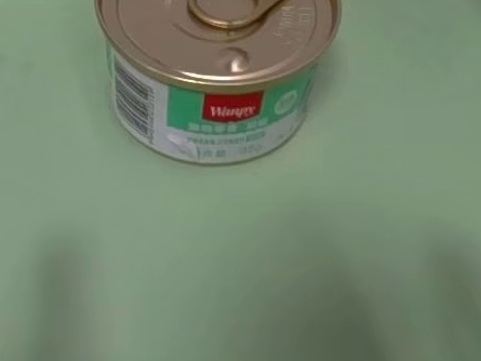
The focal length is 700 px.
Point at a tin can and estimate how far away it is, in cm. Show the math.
Position in the image: (219, 7)
Edges: (108, 61), (338, 20)
Span in pixels = √((338 − 108)² + (61 − 20)²) = 234 px
Real span ≈ 6.3 cm
Depth = focal length × real span ÷ span in pixels = 700 × 6.3 ÷ 234 = 18.8 cm
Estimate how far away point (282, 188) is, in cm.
20.2
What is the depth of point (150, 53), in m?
0.182
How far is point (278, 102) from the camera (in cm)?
18.7
